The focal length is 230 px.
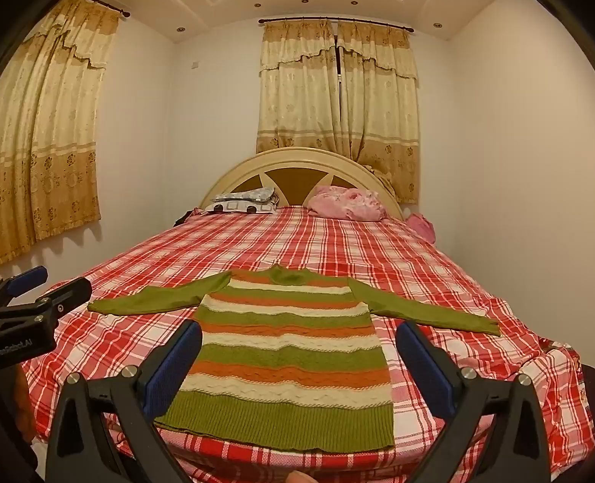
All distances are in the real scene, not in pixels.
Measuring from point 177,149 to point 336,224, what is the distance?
73.51 inches

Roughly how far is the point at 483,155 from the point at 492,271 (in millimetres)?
976

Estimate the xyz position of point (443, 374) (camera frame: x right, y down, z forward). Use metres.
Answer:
(0.056, 0.050, 0.065)

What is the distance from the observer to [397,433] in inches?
8.52

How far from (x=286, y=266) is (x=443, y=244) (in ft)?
6.479

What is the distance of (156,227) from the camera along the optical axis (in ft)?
7.058

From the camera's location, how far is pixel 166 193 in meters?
2.237

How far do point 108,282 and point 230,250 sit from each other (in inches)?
20.64

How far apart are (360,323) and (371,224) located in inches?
44.64

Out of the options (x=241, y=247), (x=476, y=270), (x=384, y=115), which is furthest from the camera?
(x=384, y=115)

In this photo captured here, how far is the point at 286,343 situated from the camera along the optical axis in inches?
15.76

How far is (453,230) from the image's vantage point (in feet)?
6.553

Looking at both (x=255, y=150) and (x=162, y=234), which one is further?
(x=255, y=150)

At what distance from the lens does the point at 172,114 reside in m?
2.000

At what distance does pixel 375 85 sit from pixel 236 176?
1574 millimetres

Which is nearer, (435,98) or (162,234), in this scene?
(162,234)

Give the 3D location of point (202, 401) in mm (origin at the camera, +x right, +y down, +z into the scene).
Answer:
(-146, 241, 271)

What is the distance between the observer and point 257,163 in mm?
2035

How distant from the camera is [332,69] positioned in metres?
1.702

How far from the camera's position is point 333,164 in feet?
6.382

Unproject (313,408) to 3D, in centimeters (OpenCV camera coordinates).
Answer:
(2.4, 24.0, 27.2)

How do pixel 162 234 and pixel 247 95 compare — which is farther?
pixel 247 95

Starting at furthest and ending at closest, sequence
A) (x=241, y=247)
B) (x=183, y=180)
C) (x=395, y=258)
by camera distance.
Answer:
(x=183, y=180), (x=241, y=247), (x=395, y=258)
